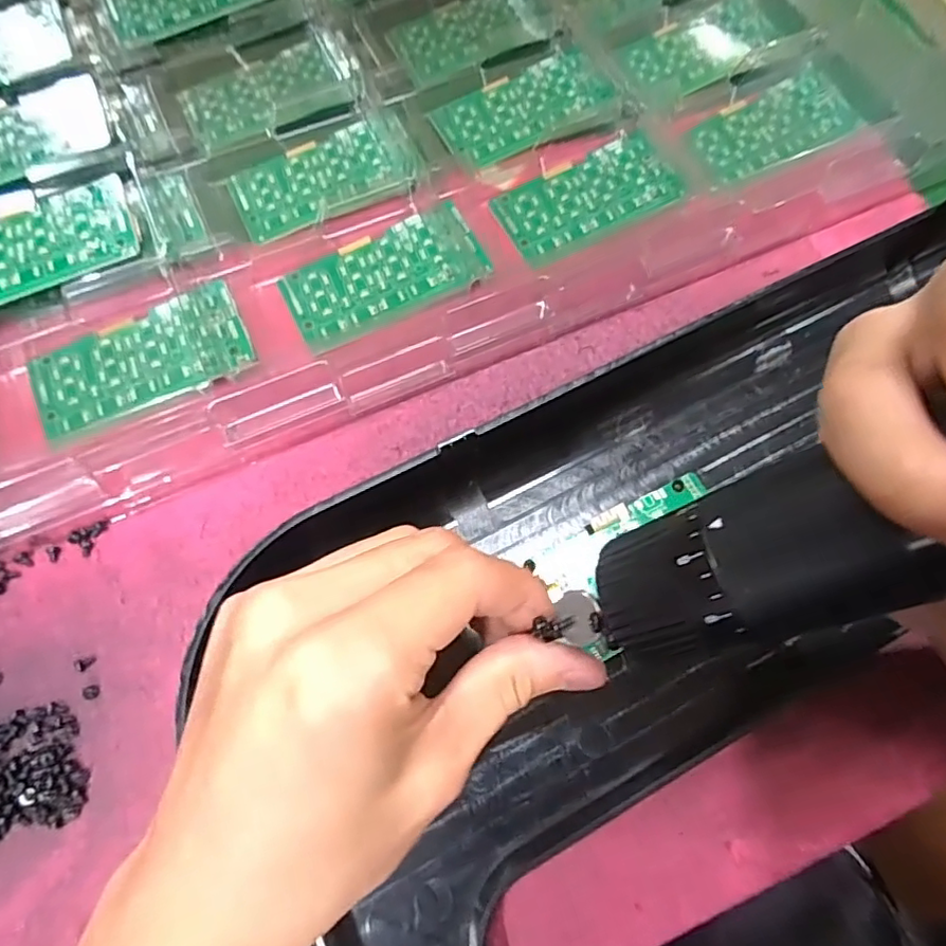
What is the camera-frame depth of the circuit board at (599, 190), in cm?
31.5
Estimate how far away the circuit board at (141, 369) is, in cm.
27.8
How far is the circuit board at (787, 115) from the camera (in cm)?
33.7
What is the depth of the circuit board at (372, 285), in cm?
29.7
